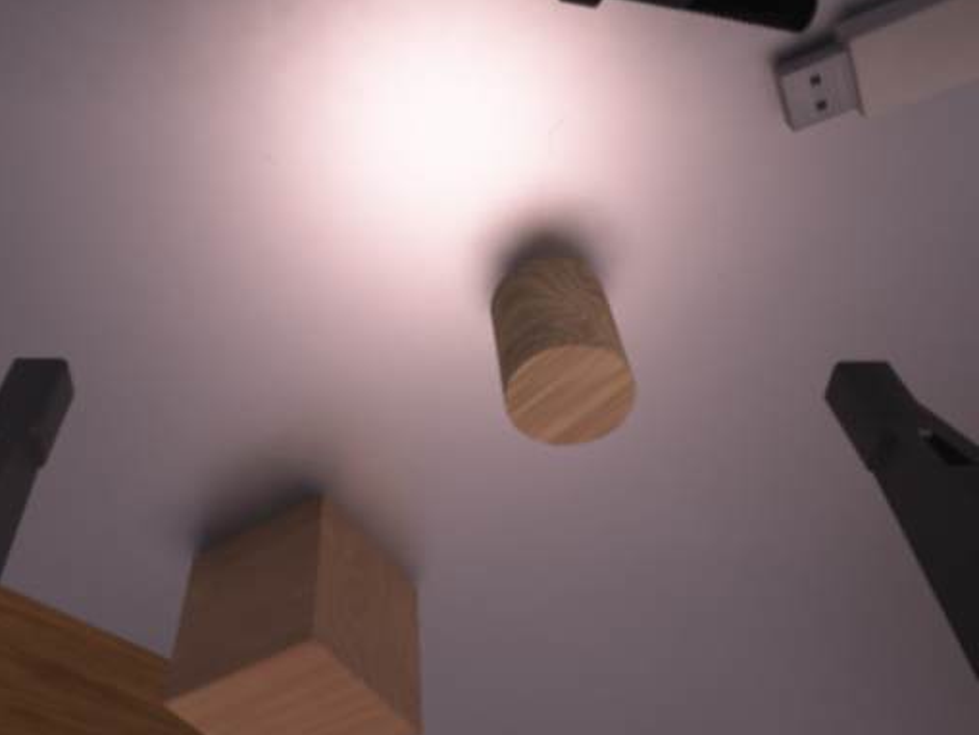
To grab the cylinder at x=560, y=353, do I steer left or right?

right

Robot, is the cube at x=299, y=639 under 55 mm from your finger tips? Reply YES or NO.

NO

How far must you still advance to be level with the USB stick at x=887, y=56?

~58 mm

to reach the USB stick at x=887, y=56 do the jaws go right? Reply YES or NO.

YES

